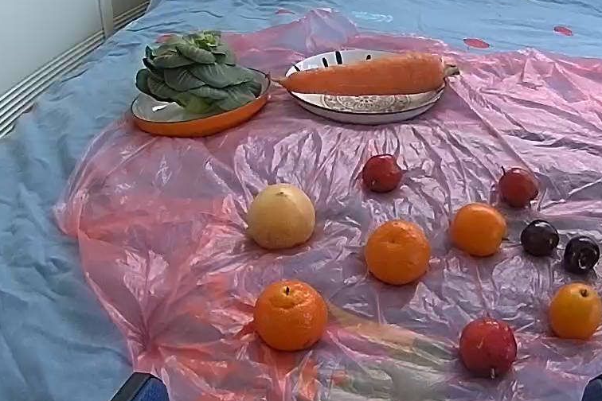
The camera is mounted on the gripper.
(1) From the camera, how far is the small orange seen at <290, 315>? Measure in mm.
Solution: Around 284 mm.
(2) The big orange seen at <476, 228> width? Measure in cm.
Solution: Around 4.0 cm.
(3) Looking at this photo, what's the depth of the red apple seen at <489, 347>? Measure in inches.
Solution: Around 10.7 in.
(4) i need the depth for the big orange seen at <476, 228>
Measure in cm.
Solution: Around 35.2 cm.
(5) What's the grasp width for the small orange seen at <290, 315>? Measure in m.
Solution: Around 0.044 m.
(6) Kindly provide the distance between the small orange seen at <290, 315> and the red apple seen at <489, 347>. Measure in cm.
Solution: Around 11.8 cm.
